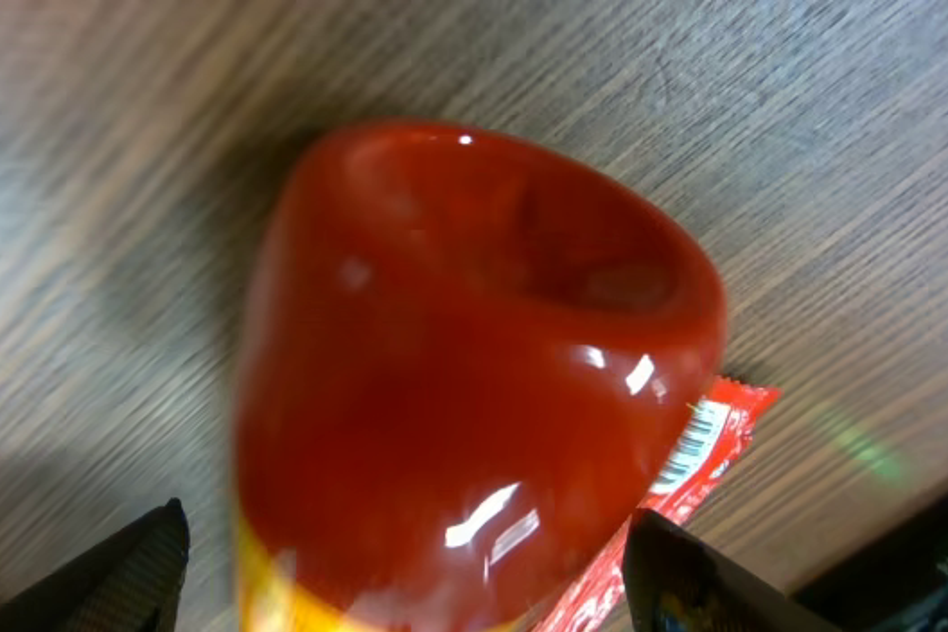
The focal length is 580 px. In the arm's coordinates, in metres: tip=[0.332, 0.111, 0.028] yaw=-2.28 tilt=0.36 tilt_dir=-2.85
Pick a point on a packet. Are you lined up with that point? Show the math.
Packet: pixel (717, 437)
Going straight down, the gripper lands at: (350, 380)
Error right in the image ≈ 0.103 m
Error up in the image ≈ -0.040 m
Image right, in the arm's axes = (cos(yaw), sin(yaw)) = (cos(-2.28), sin(-2.28)) = (-0.651, -0.759)
Image up, in the arm's axes = (-sin(yaw), cos(yaw)) = (0.759, -0.651)
Move = error right * image right + error up * image up = 0.103 * (-0.651, -0.759) + (-0.040) * (0.759, -0.651) = (-0.097, -0.052) m
Goal = tip + move = (0.332, 0.111) + (-0.097, -0.052) = (0.235, 0.059) m
Distance to move = sqrt((-0.097)^2 + (-0.052)^2) = 0.110 m
Lined up (within 0.02 m)? 0.110 >= 0.02, so no
